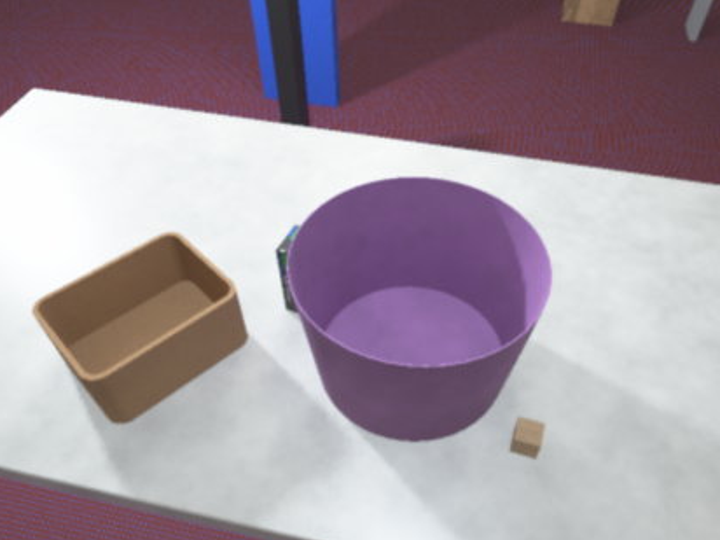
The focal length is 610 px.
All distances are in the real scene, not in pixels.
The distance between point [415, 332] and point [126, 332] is 14in.
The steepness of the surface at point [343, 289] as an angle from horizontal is 83 deg.
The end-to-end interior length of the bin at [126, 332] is 7in.
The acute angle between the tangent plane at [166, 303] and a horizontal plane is 1 deg.
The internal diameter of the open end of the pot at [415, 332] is 10in.
